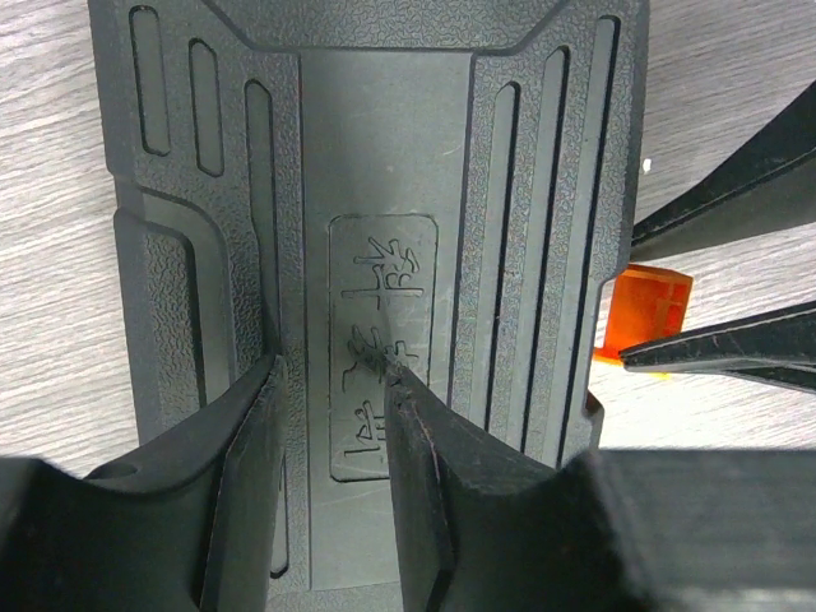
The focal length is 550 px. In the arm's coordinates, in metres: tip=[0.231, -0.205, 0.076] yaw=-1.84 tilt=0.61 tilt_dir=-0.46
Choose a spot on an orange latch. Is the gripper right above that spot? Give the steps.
Orange latch: pixel (652, 290)
Spot straight below the gripper: (331, 374)
Error right in the picture: about 0.111 m
Error up in the picture: about 0.015 m
Picture right, in the arm's axes = (cos(yaw), sin(yaw)) = (cos(-1.84), sin(-1.84)) = (-0.266, -0.964)
Picture up, in the arm's axes = (-sin(yaw), cos(yaw)) = (0.964, -0.266)
Move = error right * picture right + error up * picture up = 0.111 * (-0.266, -0.964) + 0.015 * (0.964, -0.266) = (-0.015, -0.111) m
Goal = tip + move = (0.231, -0.205) + (-0.015, -0.111) = (0.216, -0.316) m
Distance to move = sqrt((-0.015)^2 + (-0.111)^2) = 0.112 m
Lined up (within 0.02 m)? 0.112 >= 0.02, so no
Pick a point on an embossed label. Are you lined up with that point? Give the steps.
Embossed label: pixel (381, 247)
Spot straight below the gripper: (331, 374)
Error right in the picture: about 0.013 m
Error up in the picture: about 0.035 m
Picture right, in the arm's axes = (cos(yaw), sin(yaw)) = (cos(-1.84), sin(-1.84)) = (-0.266, -0.964)
Picture up, in the arm's axes = (-sin(yaw), cos(yaw)) = (0.964, -0.266)
Move = error right * picture right + error up * picture up = 0.013 * (-0.266, -0.964) + 0.035 * (0.964, -0.266) = (0.030, -0.022) m
Goal = tip + move = (0.231, -0.205) + (0.030, -0.022) = (0.261, -0.227) m
Distance to move = sqrt(0.030^2 + (-0.022)^2) = 0.037 m
Lined up (within 0.02 m)? 0.037 >= 0.02, so no
